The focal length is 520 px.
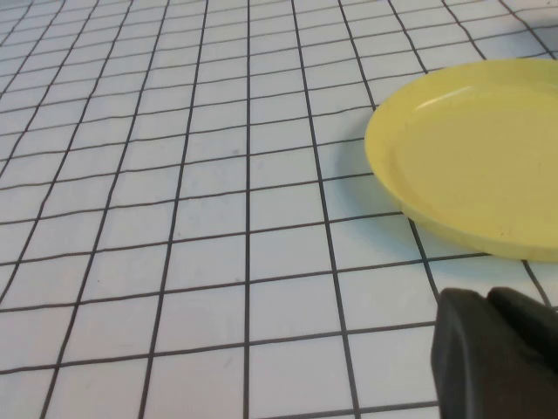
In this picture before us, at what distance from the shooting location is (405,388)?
0.232 m

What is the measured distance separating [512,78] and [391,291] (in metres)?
0.205

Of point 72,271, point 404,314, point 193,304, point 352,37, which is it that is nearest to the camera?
point 404,314

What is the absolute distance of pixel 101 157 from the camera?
0.407m

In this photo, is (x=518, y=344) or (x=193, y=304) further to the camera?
(x=193, y=304)

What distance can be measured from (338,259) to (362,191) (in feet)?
0.192

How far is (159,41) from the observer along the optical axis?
1.810 feet

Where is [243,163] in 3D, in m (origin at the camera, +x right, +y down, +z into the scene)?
(-0.023, -0.038, 0.372)

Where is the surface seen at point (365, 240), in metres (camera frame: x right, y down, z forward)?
(0.051, 0.014, 0.299)

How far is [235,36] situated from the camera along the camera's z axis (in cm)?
53.2

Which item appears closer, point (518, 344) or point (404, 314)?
point (518, 344)

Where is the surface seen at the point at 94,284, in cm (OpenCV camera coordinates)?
(-10.5, 3.9, 30.9)

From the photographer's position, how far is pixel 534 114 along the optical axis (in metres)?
0.353

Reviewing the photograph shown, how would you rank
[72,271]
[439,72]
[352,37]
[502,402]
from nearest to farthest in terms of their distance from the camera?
[502,402], [72,271], [439,72], [352,37]

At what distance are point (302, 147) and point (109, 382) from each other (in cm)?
20.1

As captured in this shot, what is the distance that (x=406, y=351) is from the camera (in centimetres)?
24.4

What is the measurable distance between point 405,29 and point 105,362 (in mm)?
383

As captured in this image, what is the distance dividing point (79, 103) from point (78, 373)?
289mm

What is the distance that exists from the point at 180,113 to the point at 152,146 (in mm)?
45

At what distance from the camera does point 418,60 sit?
0.439 m

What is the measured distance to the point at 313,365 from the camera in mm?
247

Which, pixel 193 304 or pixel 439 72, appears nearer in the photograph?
pixel 193 304

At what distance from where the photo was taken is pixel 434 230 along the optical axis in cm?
27.7
